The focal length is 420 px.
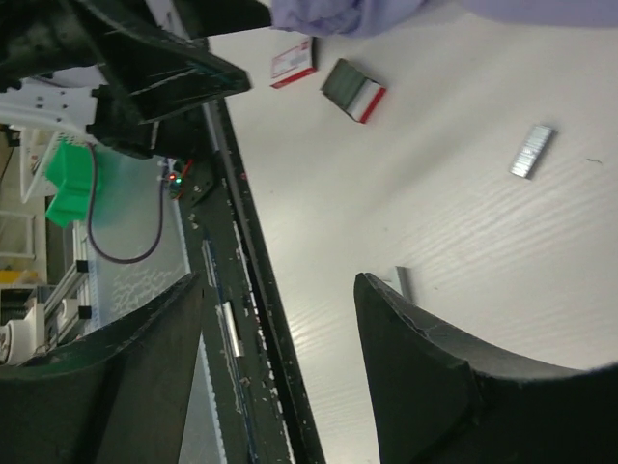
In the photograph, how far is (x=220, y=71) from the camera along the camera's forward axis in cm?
26.7

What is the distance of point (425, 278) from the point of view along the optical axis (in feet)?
1.145

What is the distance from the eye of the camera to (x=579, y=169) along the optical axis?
284 millimetres

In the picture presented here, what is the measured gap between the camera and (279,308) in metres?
0.470

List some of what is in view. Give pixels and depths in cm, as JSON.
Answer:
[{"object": "small red-and-white box", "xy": [353, 89], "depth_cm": 41.0}]

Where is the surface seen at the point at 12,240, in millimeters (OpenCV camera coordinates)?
(-3278, 90, 4375)

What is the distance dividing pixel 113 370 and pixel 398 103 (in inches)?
14.39

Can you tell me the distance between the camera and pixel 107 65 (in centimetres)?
25.1

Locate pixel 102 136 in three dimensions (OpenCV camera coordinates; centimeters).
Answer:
(-25.8, -11.9, 50.5)

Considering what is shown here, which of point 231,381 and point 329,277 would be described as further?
point 231,381

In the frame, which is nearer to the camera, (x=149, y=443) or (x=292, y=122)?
(x=149, y=443)

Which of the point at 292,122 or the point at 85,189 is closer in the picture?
the point at 292,122

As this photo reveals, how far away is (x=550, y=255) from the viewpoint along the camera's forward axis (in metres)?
0.289

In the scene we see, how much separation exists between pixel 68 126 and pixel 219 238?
23.4cm

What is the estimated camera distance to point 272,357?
1.526ft

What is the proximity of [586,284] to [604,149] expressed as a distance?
0.087 m

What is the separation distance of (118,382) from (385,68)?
1.286 feet

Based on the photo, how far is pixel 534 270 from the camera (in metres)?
0.295
